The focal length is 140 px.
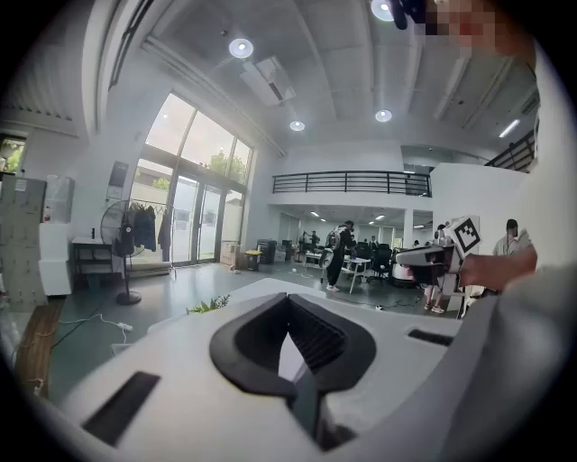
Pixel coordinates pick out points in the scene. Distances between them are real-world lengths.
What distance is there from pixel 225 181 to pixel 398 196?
6.212 m

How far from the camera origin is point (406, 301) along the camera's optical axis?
2226mm

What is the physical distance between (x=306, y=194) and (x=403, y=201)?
386.5cm

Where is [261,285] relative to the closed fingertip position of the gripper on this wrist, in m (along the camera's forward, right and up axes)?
(1.109, -0.253, -0.502)

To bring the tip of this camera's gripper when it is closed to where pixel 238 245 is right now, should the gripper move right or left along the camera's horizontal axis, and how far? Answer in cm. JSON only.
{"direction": "left", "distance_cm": 153.8}

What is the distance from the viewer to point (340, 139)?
522.1cm

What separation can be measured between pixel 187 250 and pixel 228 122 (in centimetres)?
449.7

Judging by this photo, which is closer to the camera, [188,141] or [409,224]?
[188,141]

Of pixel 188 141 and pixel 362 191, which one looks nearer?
pixel 188 141

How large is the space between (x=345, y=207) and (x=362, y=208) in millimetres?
730

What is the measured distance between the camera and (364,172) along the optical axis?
4737 millimetres

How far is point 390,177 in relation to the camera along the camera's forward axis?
14.221ft

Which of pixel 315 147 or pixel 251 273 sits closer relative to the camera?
pixel 251 273

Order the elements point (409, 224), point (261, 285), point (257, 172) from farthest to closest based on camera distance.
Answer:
1. point (257, 172)
2. point (409, 224)
3. point (261, 285)

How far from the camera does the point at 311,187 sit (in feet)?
18.777

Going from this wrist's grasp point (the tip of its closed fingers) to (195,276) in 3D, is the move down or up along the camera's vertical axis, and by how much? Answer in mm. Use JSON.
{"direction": "down", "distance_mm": 1172}

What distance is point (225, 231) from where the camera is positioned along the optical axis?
4639mm

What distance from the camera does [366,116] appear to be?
13.243ft

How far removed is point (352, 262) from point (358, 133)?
5395mm

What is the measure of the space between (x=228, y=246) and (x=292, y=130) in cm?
574.2

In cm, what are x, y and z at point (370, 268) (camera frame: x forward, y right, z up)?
(391.6, 271.4, -134.2)

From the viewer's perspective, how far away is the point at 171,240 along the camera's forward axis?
2.862 m

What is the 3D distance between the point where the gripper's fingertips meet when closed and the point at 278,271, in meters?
4.526

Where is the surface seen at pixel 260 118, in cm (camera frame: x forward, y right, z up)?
(451.5, -110.1, 435.2)

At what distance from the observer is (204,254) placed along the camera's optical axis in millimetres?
3880

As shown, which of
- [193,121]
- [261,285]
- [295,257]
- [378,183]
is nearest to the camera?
[261,285]

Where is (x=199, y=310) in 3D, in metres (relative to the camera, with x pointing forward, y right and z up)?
(0.538, -0.434, -0.413)
